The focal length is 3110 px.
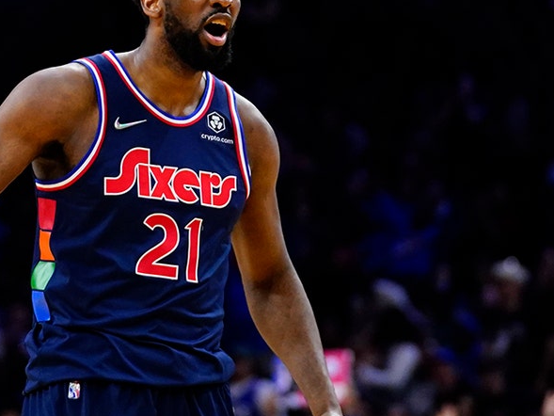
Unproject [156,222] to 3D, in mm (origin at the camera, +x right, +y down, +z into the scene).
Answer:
(-318, 39, 8236)

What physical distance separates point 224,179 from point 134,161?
0.40m

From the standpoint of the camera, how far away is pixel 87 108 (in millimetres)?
8266

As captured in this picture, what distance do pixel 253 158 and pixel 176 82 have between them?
1.43ft

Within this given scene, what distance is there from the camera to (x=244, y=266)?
9.34 m

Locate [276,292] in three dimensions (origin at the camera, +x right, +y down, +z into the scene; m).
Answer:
(0.00, 0.25, 9.27)

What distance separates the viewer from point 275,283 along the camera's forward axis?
9275mm

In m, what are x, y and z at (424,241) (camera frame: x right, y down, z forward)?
(1.41, 0.32, 29.77)

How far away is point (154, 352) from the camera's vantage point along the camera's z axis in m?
8.08

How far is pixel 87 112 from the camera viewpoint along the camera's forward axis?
8.28 m

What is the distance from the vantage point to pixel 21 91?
26.6ft

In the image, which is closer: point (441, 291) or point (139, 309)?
point (139, 309)

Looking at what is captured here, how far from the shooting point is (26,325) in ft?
96.8

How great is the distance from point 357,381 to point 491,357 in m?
1.19

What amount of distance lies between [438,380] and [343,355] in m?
3.50

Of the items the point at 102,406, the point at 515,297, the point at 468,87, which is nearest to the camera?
the point at 102,406

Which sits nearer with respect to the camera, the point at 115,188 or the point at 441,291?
the point at 115,188

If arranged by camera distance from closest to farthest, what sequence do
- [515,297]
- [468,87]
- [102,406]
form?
[102,406]
[515,297]
[468,87]

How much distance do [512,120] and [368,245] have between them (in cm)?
208

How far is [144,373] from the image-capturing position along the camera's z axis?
26.3ft

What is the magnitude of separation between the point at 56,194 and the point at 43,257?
0.21 m

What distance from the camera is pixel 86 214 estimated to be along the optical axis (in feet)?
26.8

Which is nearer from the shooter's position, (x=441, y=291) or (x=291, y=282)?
(x=291, y=282)
